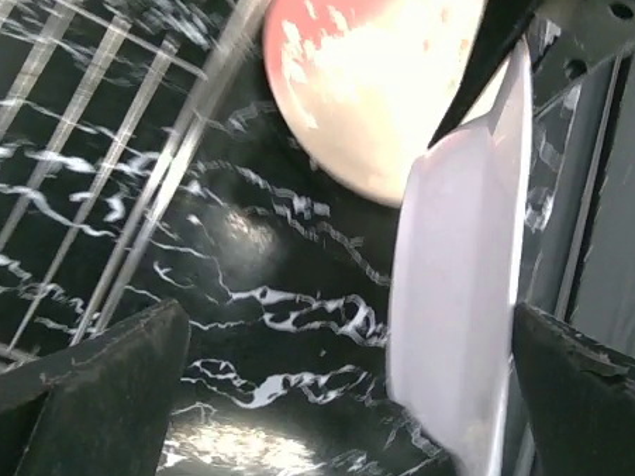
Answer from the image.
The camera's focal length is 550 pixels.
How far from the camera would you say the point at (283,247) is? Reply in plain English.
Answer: The range from the camera to the point at (283,247) is 37.6 cm.
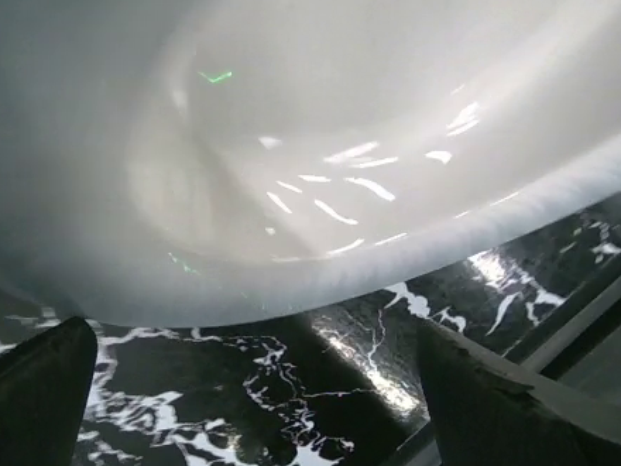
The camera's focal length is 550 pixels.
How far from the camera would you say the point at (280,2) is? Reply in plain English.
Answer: The range from the camera to the point at (280,2) is 16.4 cm.
